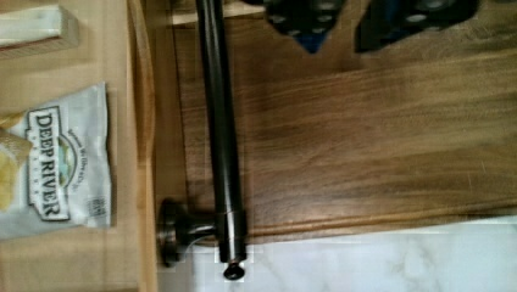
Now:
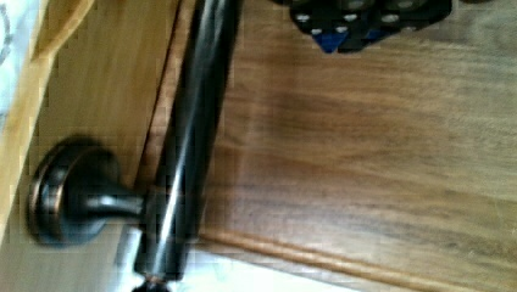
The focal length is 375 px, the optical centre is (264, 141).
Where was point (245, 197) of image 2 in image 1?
[260, 203]
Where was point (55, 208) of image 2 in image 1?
[173, 242]
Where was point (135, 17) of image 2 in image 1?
[164, 118]
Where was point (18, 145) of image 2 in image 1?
[147, 215]
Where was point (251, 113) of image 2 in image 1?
[247, 149]
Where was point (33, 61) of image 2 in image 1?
[139, 167]
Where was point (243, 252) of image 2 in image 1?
[269, 237]
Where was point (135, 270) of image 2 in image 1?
[222, 261]
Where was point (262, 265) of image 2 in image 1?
[283, 240]
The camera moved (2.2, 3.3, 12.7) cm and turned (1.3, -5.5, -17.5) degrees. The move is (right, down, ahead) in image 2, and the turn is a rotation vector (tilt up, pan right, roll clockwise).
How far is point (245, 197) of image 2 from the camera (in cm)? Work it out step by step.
In image 1: (260, 203)
Lens distortion: small
With the camera's turn undone = (260, 203) rotated by (-1.3, 5.5, 17.5) degrees = (276, 213)
Disparity in x = 276 - 245 = 31 px
Pixels from centre = 276 - 264 = 12 px
Depth = (focal length * move right - pixels from centre * move ahead) / disparity = (375 * 2.2 - 12 * 12.7) / 31 = (825 - 152.4) / 31 = 672.6 / 31 = 21.7 cm
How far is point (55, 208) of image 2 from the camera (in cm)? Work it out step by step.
In image 1: (173, 242)
Lens distortion: small
With the camera's turn undone = (173, 242) rotated by (-1.3, 5.5, 17.5) degrees = (183, 223)
Disparity in x = 183 - 55 = 128 px
Pixels from centre = 183 - 264 = -81 px
Depth = (focal length * move right - pixels from centre * move ahead) / disparity = (375 * 2.2 - (-81) * 12.7) / 128 = (825 - (-1028.7)) / 128 = 1853.7 / 128 = 14.5 cm
